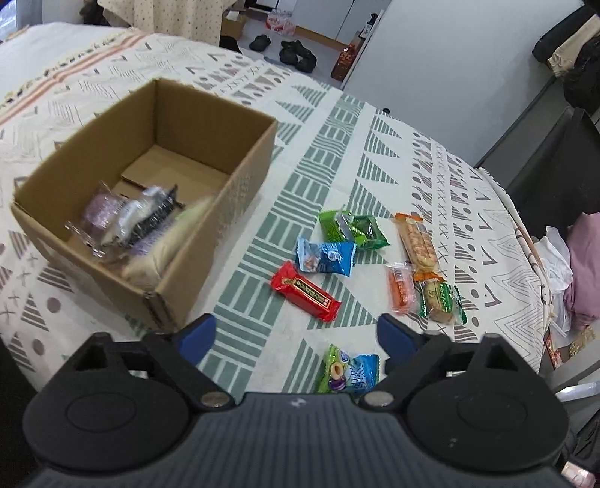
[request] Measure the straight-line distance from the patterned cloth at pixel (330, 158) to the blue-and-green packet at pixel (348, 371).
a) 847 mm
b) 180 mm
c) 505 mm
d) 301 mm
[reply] d
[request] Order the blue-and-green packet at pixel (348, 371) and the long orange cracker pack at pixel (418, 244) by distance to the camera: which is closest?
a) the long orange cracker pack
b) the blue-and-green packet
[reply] b
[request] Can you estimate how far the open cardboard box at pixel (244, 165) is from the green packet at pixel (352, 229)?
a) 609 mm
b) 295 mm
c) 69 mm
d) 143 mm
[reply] d
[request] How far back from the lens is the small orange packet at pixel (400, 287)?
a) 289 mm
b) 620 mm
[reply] a
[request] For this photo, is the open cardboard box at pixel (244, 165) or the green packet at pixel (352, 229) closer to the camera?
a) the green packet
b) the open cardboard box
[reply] b
